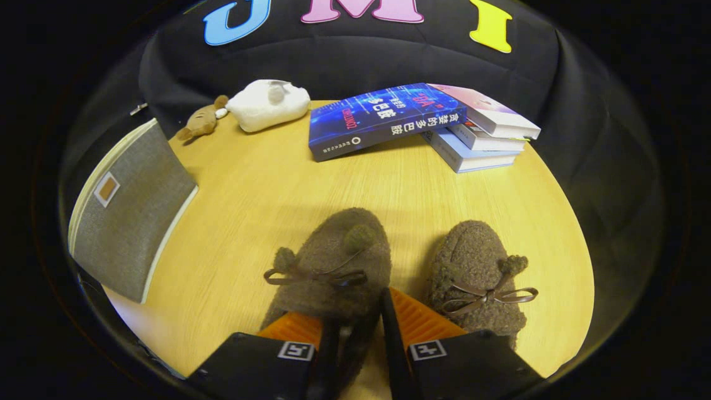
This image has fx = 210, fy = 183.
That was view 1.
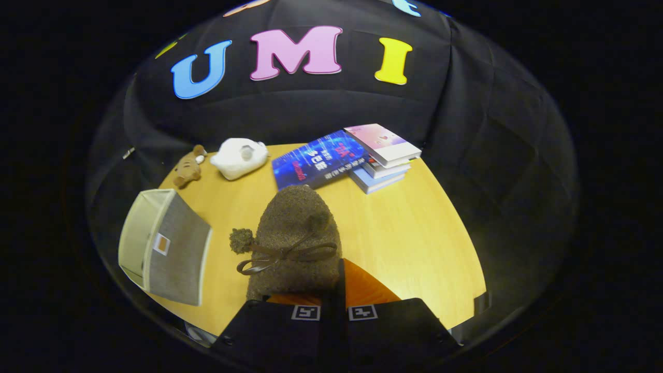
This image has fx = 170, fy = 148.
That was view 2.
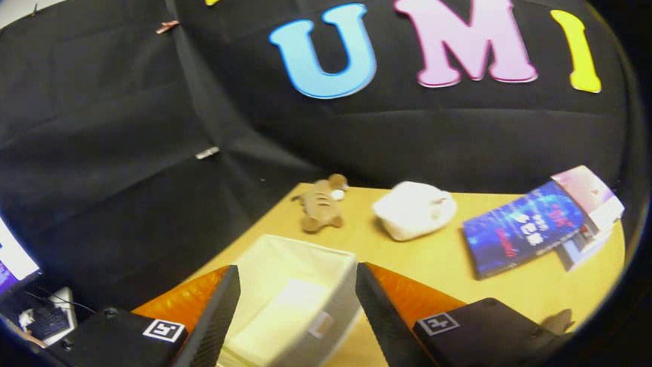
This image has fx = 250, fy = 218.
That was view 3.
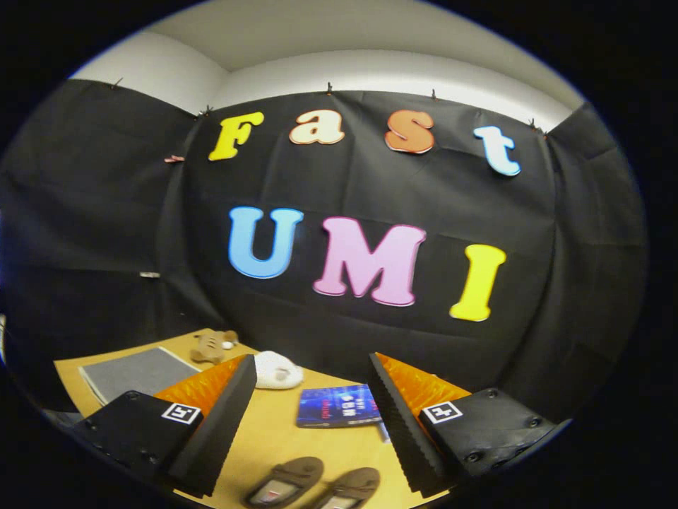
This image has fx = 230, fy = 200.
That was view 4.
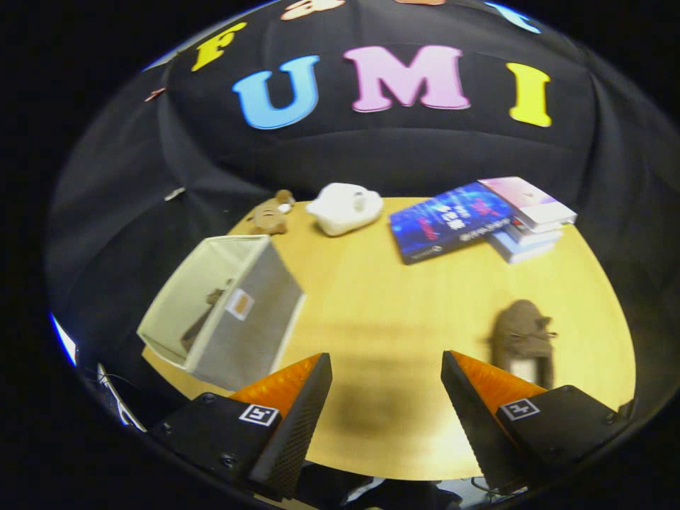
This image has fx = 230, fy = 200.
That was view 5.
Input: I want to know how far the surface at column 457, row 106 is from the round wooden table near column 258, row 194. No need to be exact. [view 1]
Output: approximately 36 cm
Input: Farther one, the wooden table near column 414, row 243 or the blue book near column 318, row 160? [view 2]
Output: the blue book
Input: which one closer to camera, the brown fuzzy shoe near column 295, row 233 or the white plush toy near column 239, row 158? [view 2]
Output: the brown fuzzy shoe
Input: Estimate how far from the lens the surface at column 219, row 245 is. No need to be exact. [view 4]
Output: approximately 97 cm
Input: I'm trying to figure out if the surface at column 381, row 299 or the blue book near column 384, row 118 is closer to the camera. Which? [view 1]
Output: the surface at column 381, row 299
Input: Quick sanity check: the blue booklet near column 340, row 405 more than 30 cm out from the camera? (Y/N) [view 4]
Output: Y
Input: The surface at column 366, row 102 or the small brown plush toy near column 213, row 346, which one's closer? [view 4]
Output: the small brown plush toy near column 213, row 346
